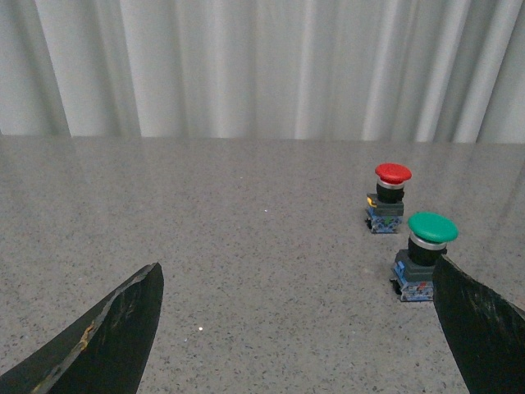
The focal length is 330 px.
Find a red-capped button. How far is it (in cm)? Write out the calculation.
Location: (392, 172)
Endpoints: (375, 170), (411, 177)
Size in the image = √((411 - 375)² + (177 - 170)²) = 37 px
True size ≈ 3.8 cm
Distance = focal length × true size / size in the image = 330 × 3.8 / 37 = 33.9 cm
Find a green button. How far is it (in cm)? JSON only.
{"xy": [431, 226], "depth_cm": 26.3}
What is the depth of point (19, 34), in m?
0.625
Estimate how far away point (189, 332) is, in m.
0.260
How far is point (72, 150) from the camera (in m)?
0.620
